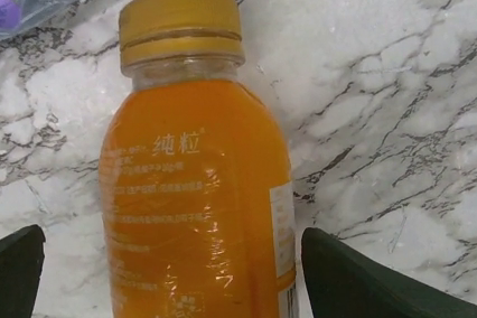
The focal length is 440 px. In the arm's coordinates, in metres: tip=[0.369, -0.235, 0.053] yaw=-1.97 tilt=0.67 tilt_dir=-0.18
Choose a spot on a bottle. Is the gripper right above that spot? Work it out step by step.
Bottle: at (196, 188)
Where the gripper would land: (171, 237)
Error right in the picture: about 0.013 m
Error up in the picture: about 0.023 m
Picture right, in the arm's axes = (cos(yaw), sin(yaw)) = (cos(-1.97), sin(-1.97)) = (-0.389, -0.921)
Picture up, in the arm's axes = (-sin(yaw), cos(yaw)) = (0.921, -0.389)
Move = error right * picture right + error up * picture up = 0.013 * (-0.389, -0.921) + 0.023 * (0.921, -0.389) = (0.016, -0.021) m
New position = tip + move = (0.369, -0.235) + (0.016, -0.021) = (0.385, -0.256) m
Length of the move = sqrt(0.016^2 + (-0.021)^2) = 0.026 m
Lined up (within 0.02 m)? 0.026 >= 0.02, so no
